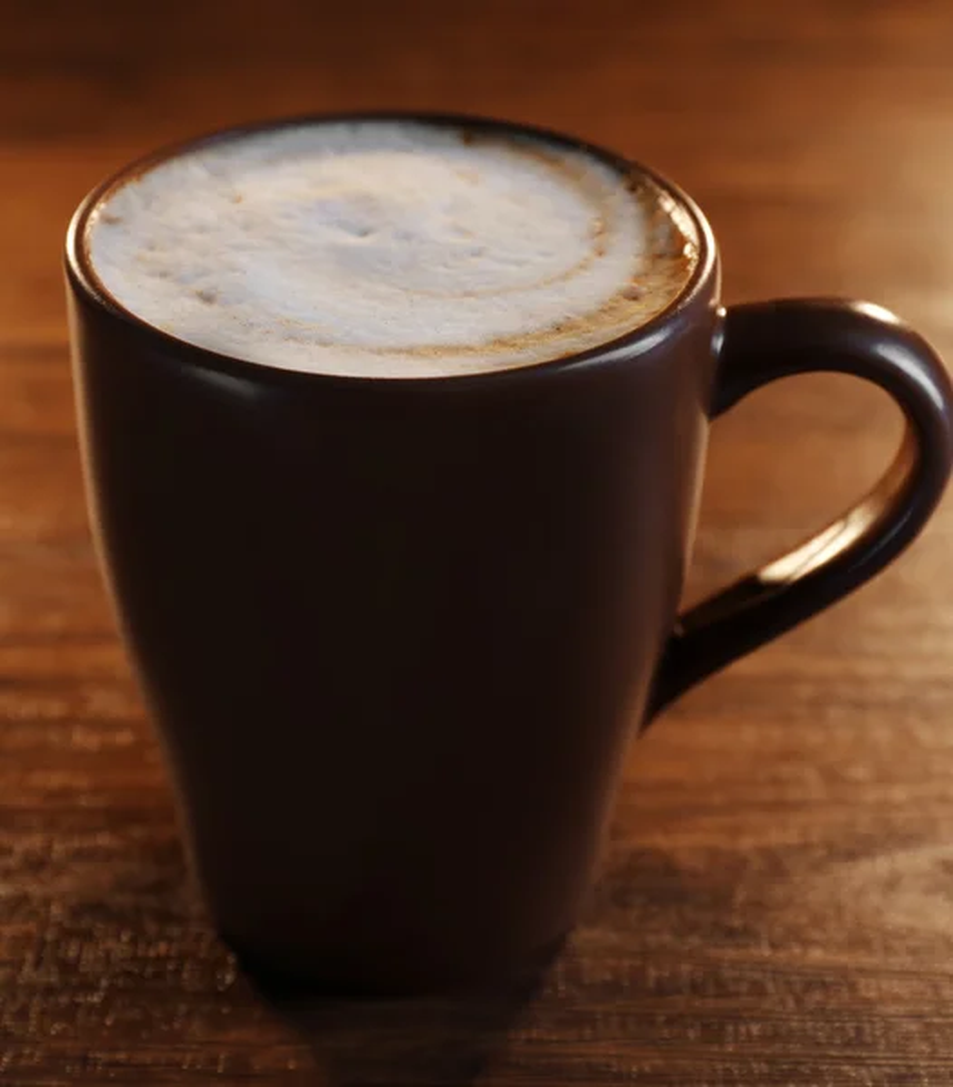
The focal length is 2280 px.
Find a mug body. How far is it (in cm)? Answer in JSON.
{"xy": [394, 622], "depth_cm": 30.1}
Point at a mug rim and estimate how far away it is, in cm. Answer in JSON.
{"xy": [397, 381], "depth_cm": 28.6}
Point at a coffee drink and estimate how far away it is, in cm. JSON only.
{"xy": [390, 250], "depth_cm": 32.2}
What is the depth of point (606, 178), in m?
0.343
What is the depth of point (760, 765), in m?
0.391
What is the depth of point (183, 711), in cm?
32.5
